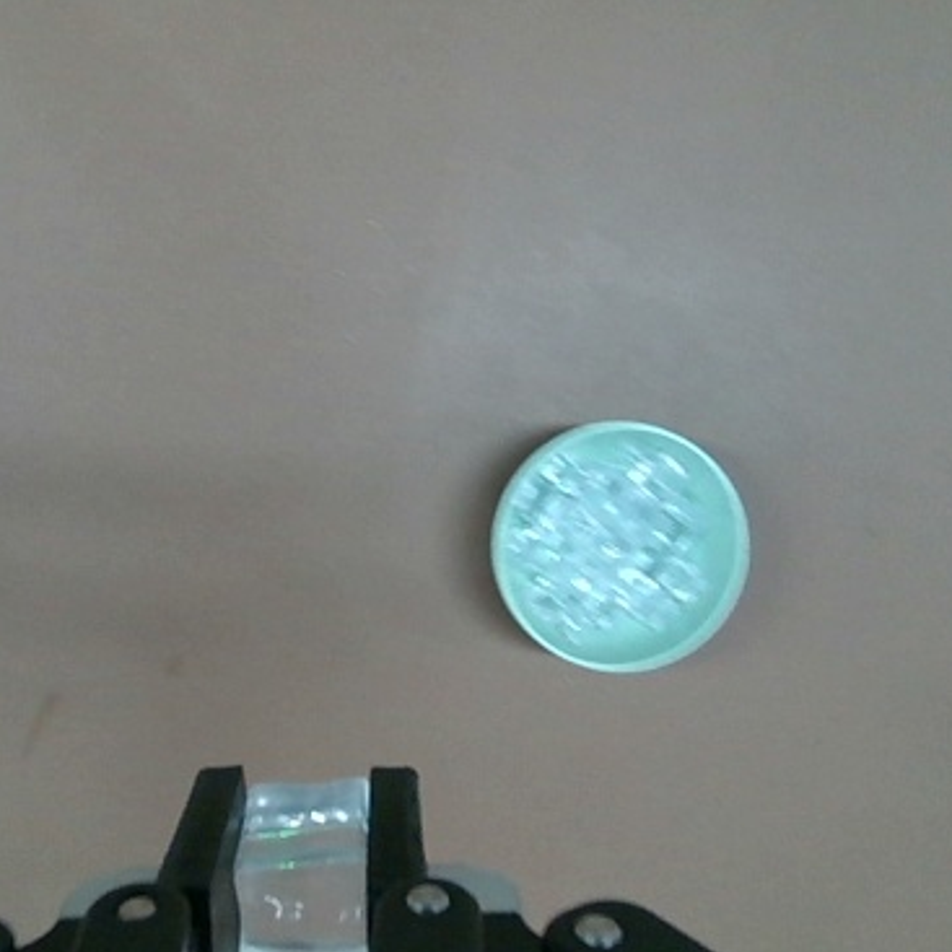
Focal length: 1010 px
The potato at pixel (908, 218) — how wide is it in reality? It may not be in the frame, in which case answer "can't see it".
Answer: can't see it
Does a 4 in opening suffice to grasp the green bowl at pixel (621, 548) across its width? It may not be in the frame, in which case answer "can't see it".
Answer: Nope
